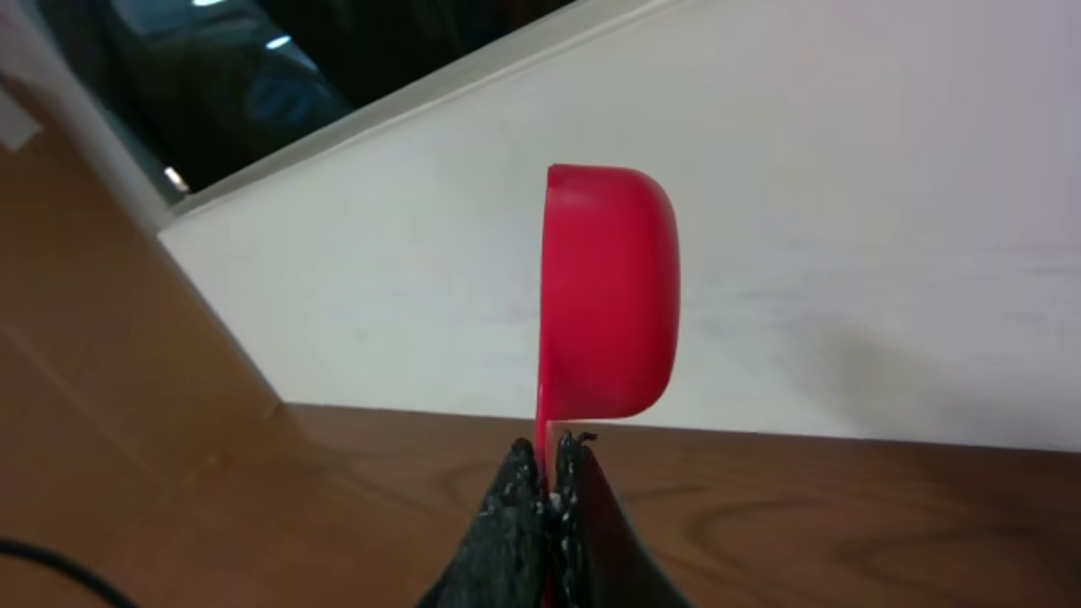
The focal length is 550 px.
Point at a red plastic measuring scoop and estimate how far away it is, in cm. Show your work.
Pixel: (610, 255)
Endpoints: (605, 418), (614, 168)
Size in pixels = √((614 - 605)² + (418 - 168)²) = 250 px
Real size ≈ 4.7 cm
Distance from the camera = focal length × real size / size in pixels = 550 × 4.7 / 250 = 10.3 cm
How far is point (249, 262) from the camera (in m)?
0.787
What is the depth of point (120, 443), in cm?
82.7
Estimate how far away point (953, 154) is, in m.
0.305
